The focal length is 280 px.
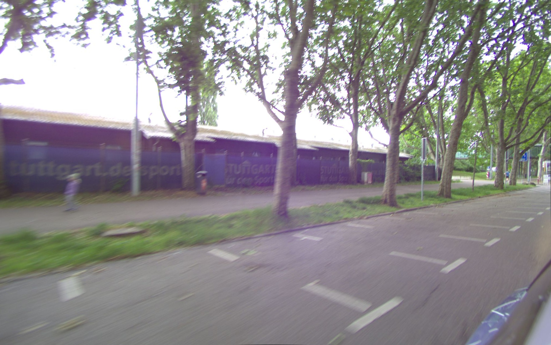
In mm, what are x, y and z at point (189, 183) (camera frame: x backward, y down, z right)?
(-14267, 698, -4116)

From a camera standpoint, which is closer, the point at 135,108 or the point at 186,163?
the point at 135,108

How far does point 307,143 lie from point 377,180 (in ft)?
24.8

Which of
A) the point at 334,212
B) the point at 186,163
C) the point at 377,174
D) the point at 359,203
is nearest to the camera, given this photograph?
the point at 334,212

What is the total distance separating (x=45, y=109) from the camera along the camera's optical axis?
59.7 ft

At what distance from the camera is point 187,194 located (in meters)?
13.4

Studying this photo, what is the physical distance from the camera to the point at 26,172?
1119cm

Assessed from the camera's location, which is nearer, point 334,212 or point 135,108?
point 334,212

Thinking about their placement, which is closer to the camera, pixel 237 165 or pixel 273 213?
pixel 273 213

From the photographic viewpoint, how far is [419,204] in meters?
14.3

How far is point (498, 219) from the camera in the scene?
9.33m

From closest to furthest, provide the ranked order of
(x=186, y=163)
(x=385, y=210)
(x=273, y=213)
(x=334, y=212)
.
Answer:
(x=273, y=213), (x=334, y=212), (x=385, y=210), (x=186, y=163)

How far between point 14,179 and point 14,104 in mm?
10060

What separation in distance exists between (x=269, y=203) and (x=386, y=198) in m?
6.53

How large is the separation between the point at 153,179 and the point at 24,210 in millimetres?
5937

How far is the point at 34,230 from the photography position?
6218mm

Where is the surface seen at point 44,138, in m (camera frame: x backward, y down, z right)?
(-15.48, -1.59, -12.38)

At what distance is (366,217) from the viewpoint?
10.6 meters

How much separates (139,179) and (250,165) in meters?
6.75

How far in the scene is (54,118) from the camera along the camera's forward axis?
16.2 m

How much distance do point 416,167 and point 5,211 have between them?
118ft

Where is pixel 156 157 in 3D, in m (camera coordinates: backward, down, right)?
(-14.45, -0.58, -5.87)

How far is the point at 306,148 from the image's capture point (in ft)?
86.5
